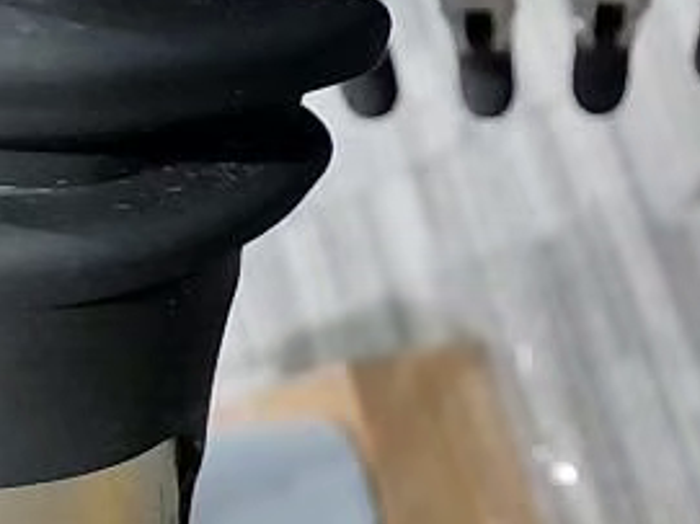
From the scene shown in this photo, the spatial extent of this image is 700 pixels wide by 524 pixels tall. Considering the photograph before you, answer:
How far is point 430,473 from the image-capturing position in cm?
62.0

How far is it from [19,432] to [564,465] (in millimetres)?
629

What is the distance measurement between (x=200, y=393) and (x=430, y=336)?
638 millimetres

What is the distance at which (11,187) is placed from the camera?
67mm

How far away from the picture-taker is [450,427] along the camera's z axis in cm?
66.8

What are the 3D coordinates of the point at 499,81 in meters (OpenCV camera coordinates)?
(0.030, -0.036, 0.154)

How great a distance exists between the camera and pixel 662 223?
59.7cm

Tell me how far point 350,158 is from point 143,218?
702mm

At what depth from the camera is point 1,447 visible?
0.079 m

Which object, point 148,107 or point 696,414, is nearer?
point 148,107

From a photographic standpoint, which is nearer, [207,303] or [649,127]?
[207,303]

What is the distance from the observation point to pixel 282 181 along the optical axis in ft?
0.247

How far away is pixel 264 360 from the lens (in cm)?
82.9

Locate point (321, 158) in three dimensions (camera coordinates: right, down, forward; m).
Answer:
(-0.003, -0.011, 0.081)

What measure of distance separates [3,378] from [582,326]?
23.92 inches

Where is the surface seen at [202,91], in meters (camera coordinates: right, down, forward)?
(-0.011, -0.013, 0.064)

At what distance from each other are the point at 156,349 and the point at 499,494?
645mm

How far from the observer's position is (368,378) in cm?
60.3

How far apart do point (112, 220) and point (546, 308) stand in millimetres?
618

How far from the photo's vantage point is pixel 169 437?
0.088 metres

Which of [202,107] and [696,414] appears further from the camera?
[696,414]
